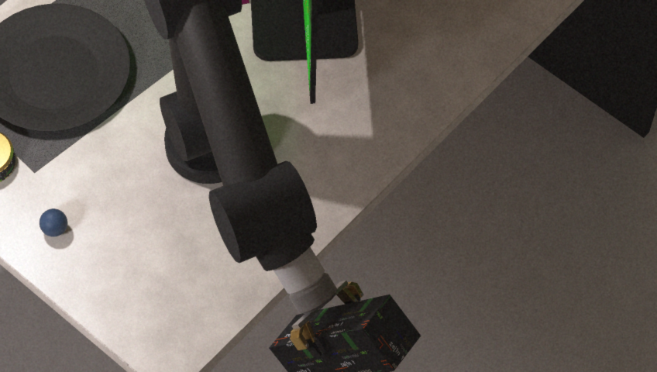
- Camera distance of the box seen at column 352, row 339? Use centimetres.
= 249
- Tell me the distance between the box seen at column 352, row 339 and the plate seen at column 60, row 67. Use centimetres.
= 79
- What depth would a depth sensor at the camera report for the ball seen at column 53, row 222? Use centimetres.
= 280
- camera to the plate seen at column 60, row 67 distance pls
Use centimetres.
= 299
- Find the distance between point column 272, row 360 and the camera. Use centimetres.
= 375
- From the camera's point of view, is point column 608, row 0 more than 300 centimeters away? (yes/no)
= yes
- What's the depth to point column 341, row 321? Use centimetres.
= 253
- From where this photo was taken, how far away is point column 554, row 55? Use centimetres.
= 406
